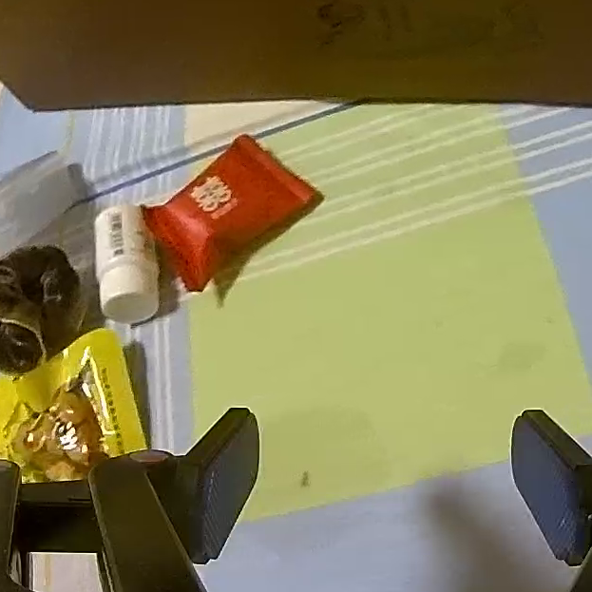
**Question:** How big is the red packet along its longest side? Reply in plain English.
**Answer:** I'd guess 6.1 centimetres.

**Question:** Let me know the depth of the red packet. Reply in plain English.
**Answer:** The camera is 29.1 centimetres from the red packet.

